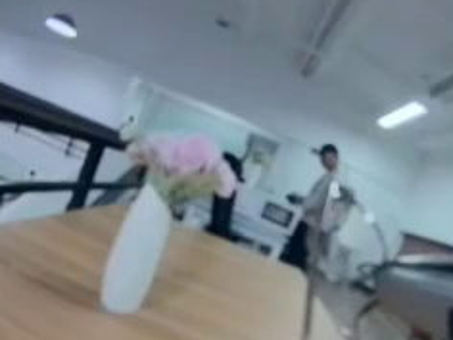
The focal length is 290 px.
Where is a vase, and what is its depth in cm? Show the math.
Position in the image: (135, 254)
Opposite edges: (114, 243), (160, 258)
Apparent size = sqrt((160 - 114)^2 + (258 - 243)^2) = 48 px
Actual size: about 7.1 cm
Depth = focal length * actual size / apparent size = 290 * 7.1 / 48 = 42.9 cm
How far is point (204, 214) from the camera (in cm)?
212.4
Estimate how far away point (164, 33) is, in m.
4.587
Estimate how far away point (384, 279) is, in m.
0.161
